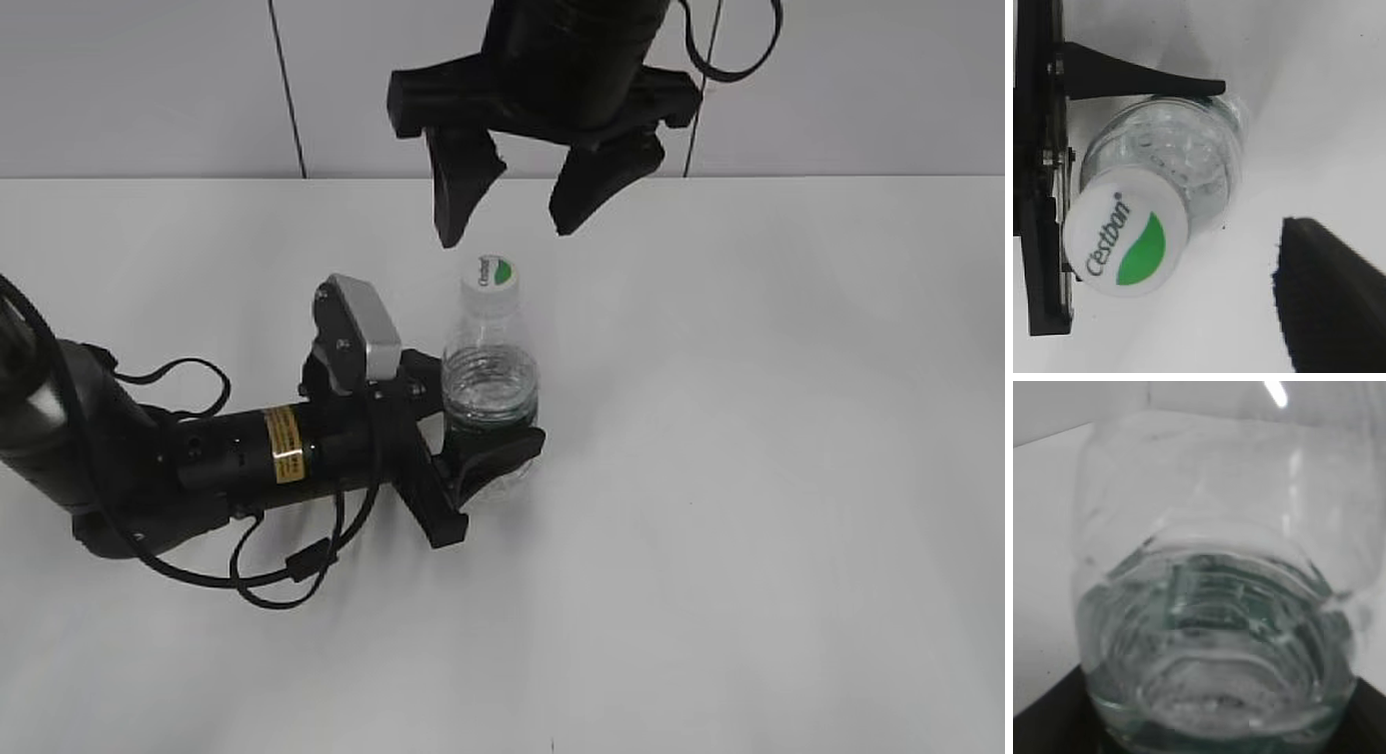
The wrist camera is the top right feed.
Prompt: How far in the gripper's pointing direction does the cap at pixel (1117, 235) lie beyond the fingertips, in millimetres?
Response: ~21 millimetres

